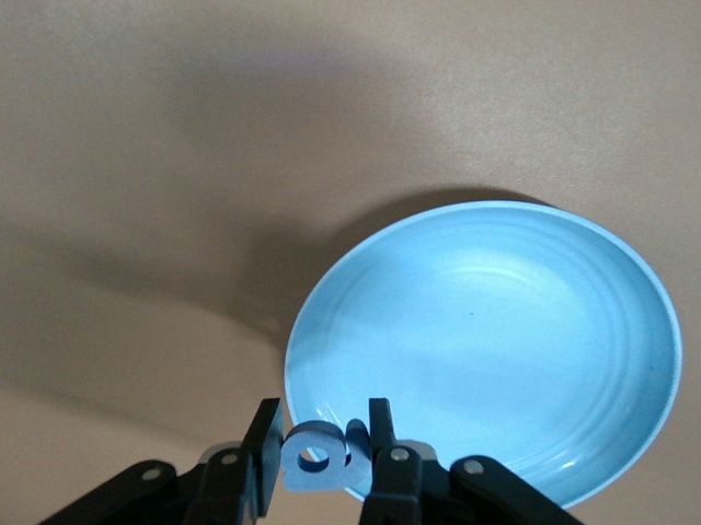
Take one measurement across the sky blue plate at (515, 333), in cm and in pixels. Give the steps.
True span ≈ 18.2 cm
Edge pixels: (319, 282), (674, 393)
Apparent span = √((674 − 319)² + (393 − 282)²) = 372 px
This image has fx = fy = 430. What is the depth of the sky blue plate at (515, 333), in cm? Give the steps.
Distance from the camera = focal length × true span ÷ apparent span = 430 × 18.2 ÷ 372 = 21.0 cm
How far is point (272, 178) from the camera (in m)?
0.21
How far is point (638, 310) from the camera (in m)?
0.20
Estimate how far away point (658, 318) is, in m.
0.20
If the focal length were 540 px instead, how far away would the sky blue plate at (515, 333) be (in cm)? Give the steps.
Distance from the camera = focal length × true span ÷ apparent span = 540 × 18.2 ÷ 372 = 26.4 cm
